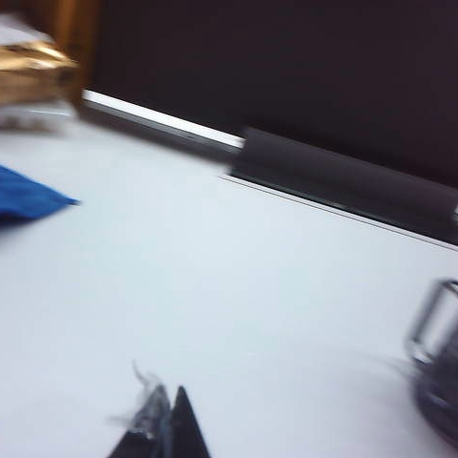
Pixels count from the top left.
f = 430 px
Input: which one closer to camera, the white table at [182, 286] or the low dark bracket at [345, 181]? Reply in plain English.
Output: The white table at [182, 286] and the low dark bracket at [345, 181] differ in depth, and the closer of them is the white table.
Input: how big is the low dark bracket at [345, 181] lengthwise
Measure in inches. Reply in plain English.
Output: The longest visible dimension of the low dark bracket at [345, 181] is 14.1 inches.
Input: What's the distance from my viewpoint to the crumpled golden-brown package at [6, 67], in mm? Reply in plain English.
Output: Seen from the camera, the crumpled golden-brown package at [6, 67] lies at a depth of 544 millimeters.
